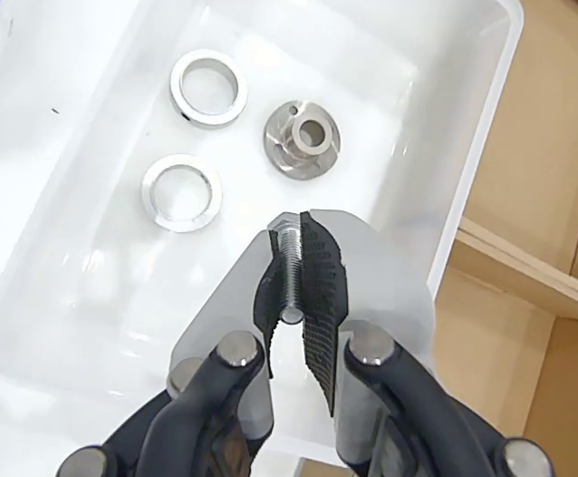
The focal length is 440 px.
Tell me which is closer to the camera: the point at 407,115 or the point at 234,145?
the point at 234,145

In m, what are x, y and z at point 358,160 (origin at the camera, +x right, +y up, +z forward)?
(0.049, 0.059, 0.329)

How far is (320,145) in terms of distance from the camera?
11.65 inches

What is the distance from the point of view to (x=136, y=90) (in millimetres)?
285

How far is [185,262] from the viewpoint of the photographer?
11.51 inches

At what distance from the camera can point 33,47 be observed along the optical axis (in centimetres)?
27.1

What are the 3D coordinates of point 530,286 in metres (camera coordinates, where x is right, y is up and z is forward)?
(0.186, -0.037, 0.322)

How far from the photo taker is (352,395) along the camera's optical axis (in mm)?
86

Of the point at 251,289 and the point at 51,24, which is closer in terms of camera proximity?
the point at 251,289

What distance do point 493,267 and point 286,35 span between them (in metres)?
0.227

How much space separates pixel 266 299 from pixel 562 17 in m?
0.459

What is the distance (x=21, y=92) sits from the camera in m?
0.268

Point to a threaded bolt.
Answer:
(289,274)

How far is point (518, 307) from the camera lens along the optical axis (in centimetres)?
37.3

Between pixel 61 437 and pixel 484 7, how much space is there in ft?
1.244

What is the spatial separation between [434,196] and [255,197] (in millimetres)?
121

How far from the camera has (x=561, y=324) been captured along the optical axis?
0.381 metres

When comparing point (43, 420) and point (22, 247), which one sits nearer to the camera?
point (22, 247)
